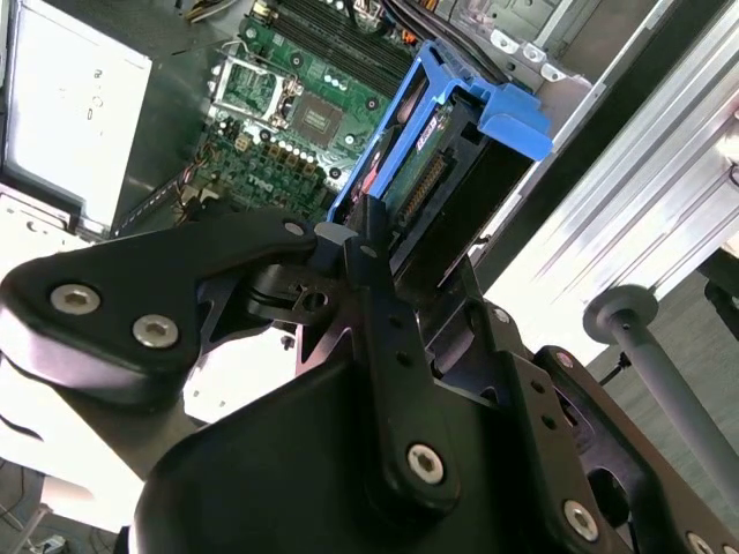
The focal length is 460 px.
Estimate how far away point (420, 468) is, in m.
0.065
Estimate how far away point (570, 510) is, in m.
0.069
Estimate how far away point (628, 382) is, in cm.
171.5
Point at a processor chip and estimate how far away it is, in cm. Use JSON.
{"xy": [316, 120], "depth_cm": 41.9}
